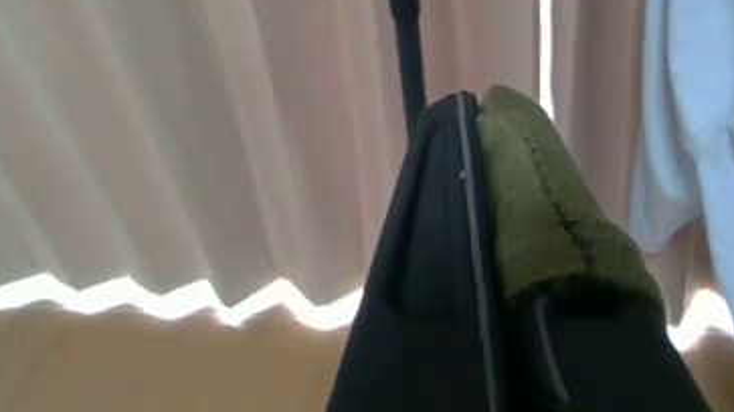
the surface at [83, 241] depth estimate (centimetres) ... 125.9
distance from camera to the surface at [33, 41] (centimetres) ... 97.7
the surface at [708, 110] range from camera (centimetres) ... 61.7
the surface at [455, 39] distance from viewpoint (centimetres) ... 84.6
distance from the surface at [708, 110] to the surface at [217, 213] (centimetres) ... 80.5
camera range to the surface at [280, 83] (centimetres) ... 95.7
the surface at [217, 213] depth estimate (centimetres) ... 115.7
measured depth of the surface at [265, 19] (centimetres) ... 89.2
